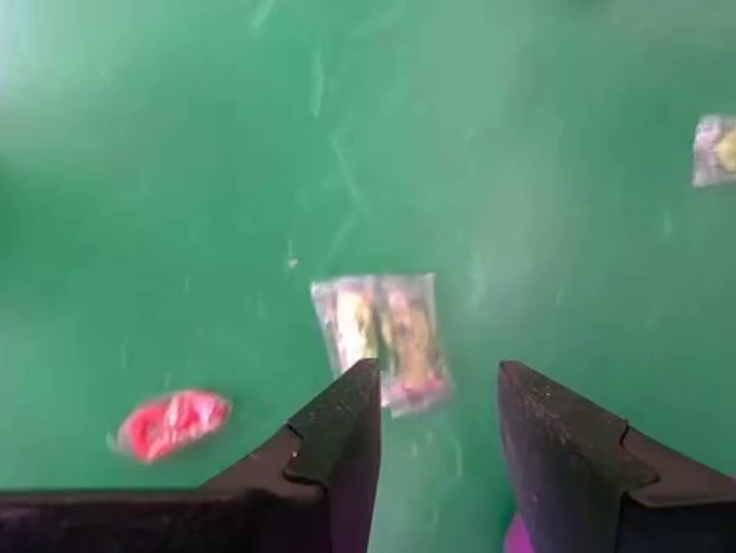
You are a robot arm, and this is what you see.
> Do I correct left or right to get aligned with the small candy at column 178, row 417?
Left.
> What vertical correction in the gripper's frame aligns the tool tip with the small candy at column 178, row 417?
10.2 centimeters down.
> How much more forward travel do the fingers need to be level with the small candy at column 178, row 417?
13.9 centimeters.
